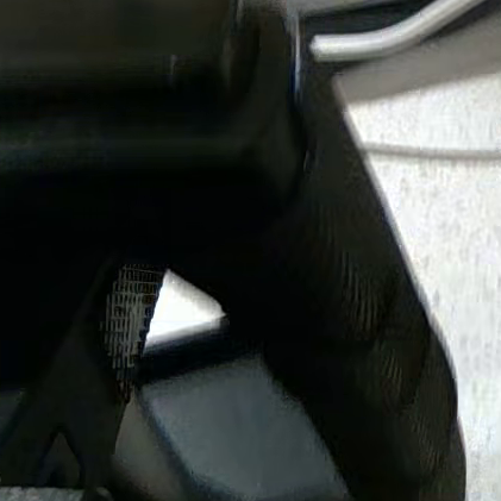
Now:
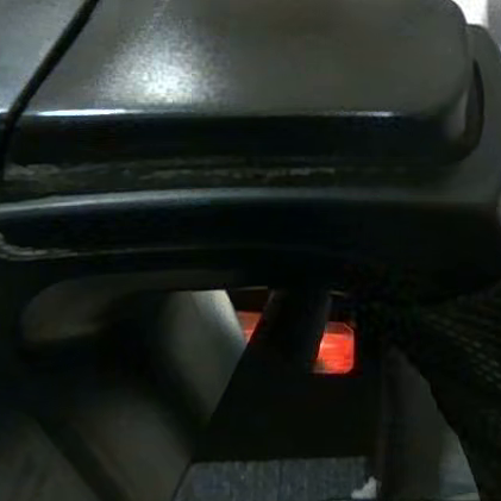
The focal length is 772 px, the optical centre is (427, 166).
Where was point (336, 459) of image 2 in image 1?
on the gripper
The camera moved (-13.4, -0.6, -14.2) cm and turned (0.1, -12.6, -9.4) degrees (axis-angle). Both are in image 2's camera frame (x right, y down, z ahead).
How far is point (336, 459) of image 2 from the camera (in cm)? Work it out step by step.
Match in image 1: it moves with the camera, so can't triangulate
Estimated depth ≈ 7.1 cm
